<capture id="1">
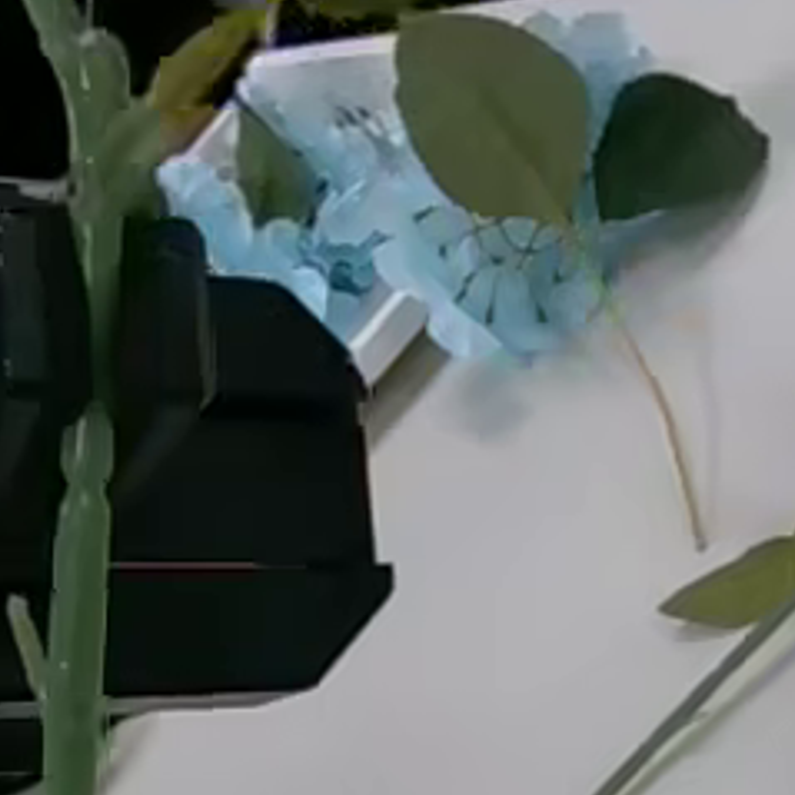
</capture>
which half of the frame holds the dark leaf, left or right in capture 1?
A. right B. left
A.
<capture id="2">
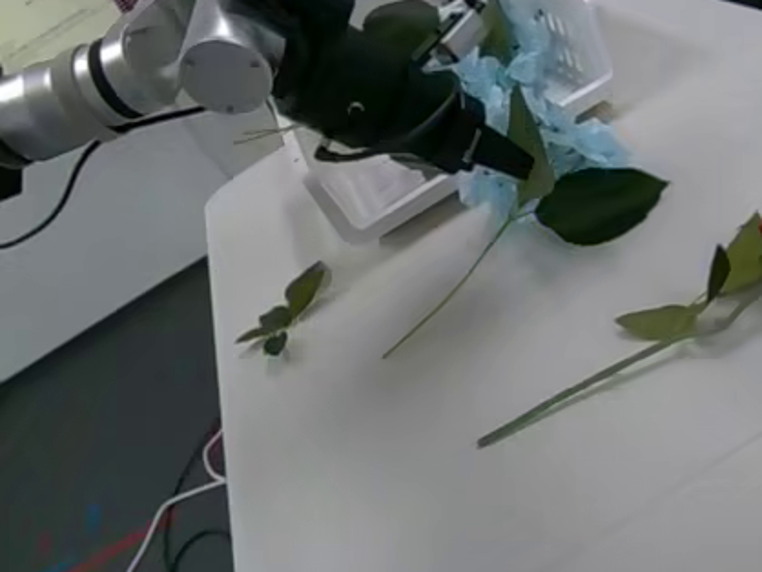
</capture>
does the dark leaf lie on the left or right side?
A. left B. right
B.
